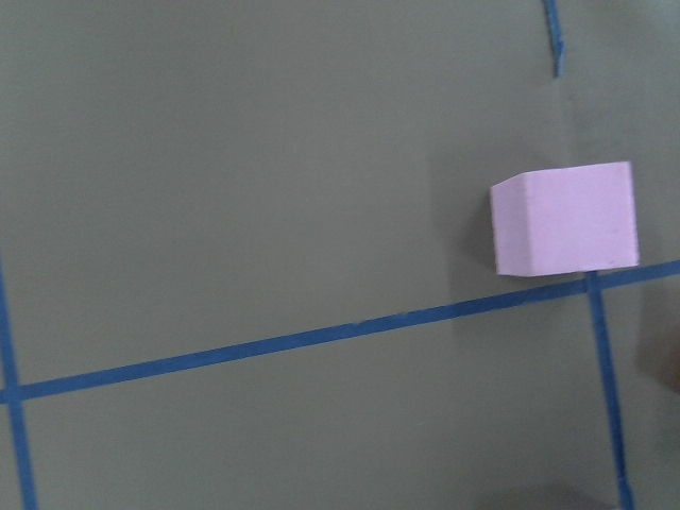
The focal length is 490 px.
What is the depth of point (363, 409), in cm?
34.1
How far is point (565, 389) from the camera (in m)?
0.345
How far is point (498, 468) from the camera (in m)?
0.342
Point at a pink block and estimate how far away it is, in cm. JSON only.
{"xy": [563, 220], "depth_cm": 28.6}
